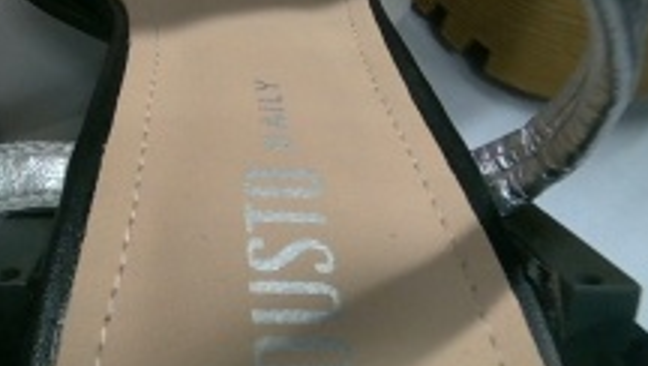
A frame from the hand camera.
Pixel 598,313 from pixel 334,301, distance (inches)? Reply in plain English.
I'd say 1.2 inches.
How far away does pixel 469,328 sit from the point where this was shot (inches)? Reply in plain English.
It's about 2.8 inches away.
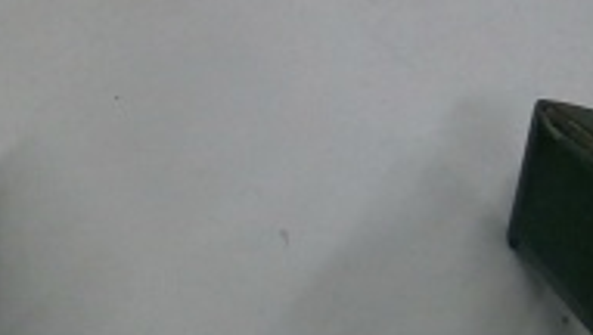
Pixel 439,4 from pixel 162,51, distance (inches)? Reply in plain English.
I'd say 2.0 inches.
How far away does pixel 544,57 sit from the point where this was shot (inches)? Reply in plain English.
It's about 4.9 inches away.
